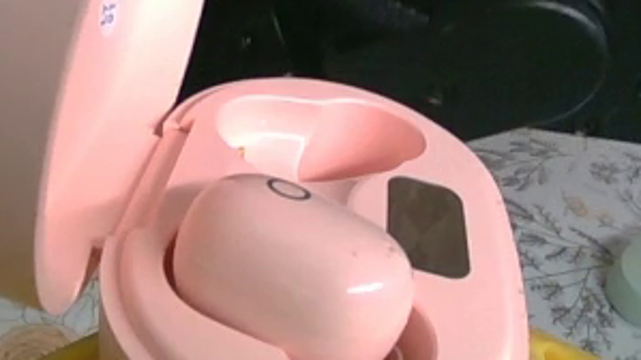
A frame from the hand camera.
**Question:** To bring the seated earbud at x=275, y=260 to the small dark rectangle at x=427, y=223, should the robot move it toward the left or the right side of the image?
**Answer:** right

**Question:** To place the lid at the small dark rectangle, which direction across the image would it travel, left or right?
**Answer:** right

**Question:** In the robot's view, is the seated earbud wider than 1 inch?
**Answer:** no

